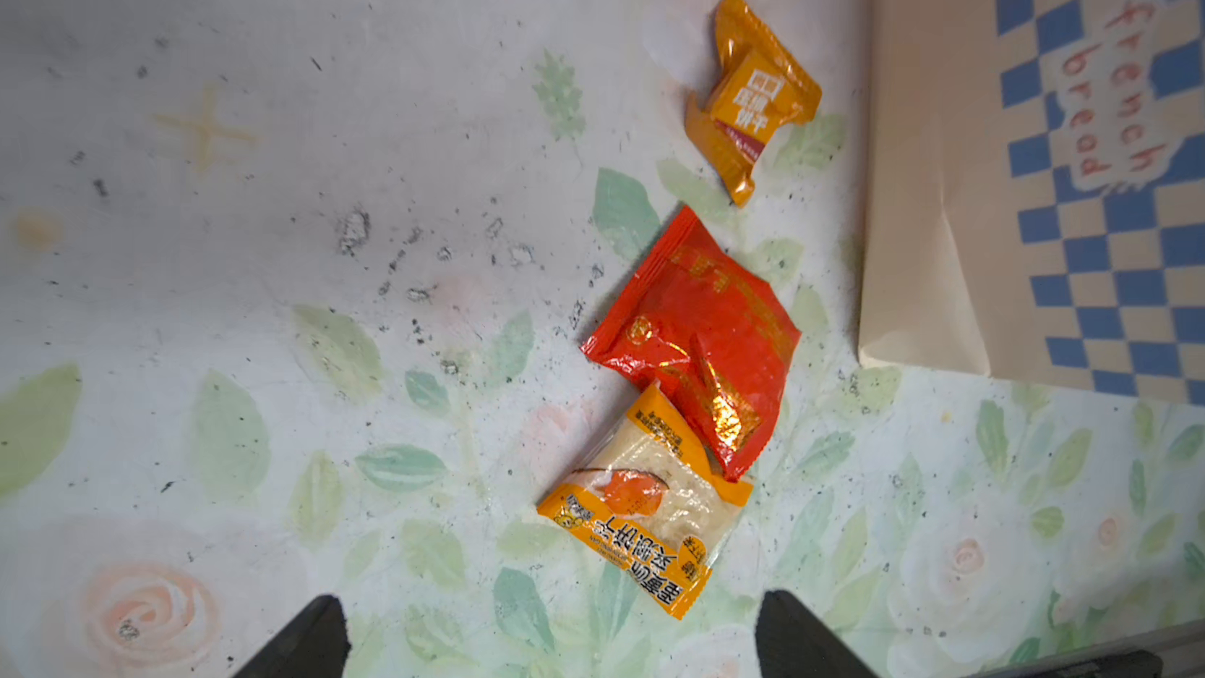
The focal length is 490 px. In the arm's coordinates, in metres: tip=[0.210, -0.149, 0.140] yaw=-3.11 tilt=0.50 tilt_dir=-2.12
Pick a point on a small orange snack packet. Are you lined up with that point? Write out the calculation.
Small orange snack packet: at (763, 95)
Where the gripper would land: (466, 452)
Gap right in the picture ≈ 0.134 m
Gap up in the picture ≈ 0.152 m
Picture right, in the arm's axes = (cos(yaw), sin(yaw)) = (cos(-3.11), sin(-3.11)) = (-1.000, -0.032)
Picture up, in the arm's axes = (-sin(yaw), cos(yaw)) = (0.032, -1.000)
Move = gap right * picture right + gap up * picture up = 0.134 * (-1.000, -0.032) + 0.152 * (0.032, -1.000) = (-0.129, -0.156) m
Target = tip + move = (0.210, -0.149) + (-0.129, -0.156) = (0.081, -0.305) m
Length of the move = sqrt((-0.129)^2 + (-0.156)^2) = 0.202 m
Lined up (within 0.02 m)? 0.202 >= 0.02, so no
